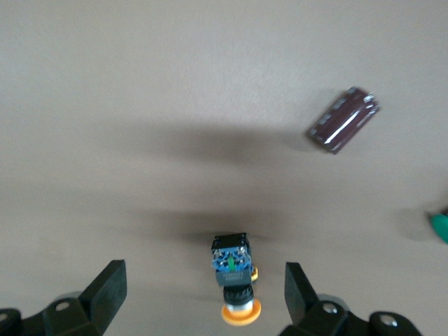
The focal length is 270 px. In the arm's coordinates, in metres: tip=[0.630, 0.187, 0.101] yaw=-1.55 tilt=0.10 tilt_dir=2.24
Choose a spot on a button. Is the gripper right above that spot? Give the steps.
Button: at (234, 281)
Going straight down, the gripper lands at: (221, 211)
Error right in the picture ≈ 0.013 m
Error up in the picture ≈ -0.057 m
Picture right, in the arm's axes = (cos(yaw), sin(yaw)) = (cos(-1.55), sin(-1.55)) = (0.021, -1.000)
Picture up, in the arm's axes = (-sin(yaw), cos(yaw)) = (1.000, 0.021)
Move = error right * picture right + error up * picture up = 0.013 * (0.021, -1.000) + (-0.057) * (1.000, 0.021) = (-0.057, -0.014) m
New position = tip + move = (0.630, 0.187) + (-0.057, -0.014) = (0.573, 0.173) m
Distance to move = sqrt((-0.057)^2 + (-0.014)^2) = 0.059 m
Lined up (within 0.02 m)? 0.059 >= 0.02, so no
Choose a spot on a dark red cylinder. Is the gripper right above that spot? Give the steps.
Dark red cylinder: at (342, 119)
Going straight down, the gripper lands at: (221, 211)
Error right in the picture ≈ 0.101 m
Error up in the picture ≈ 0.088 m
Picture right, in the arm's axes = (cos(yaw), sin(yaw)) = (cos(-1.55), sin(-1.55)) = (0.021, -1.000)
Picture up, in the arm's axes = (-sin(yaw), cos(yaw)) = (1.000, 0.021)
Move = error right * picture right + error up * picture up = 0.101 * (0.021, -1.000) + 0.088 * (1.000, 0.021) = (0.090, -0.099) m
New position = tip + move = (0.630, 0.187) + (0.090, -0.099) = (0.720, 0.088) m
Distance to move = sqrt(0.090^2 + (-0.099)^2) = 0.134 m
Lined up (within 0.02 m)? 0.134 >= 0.02, so no
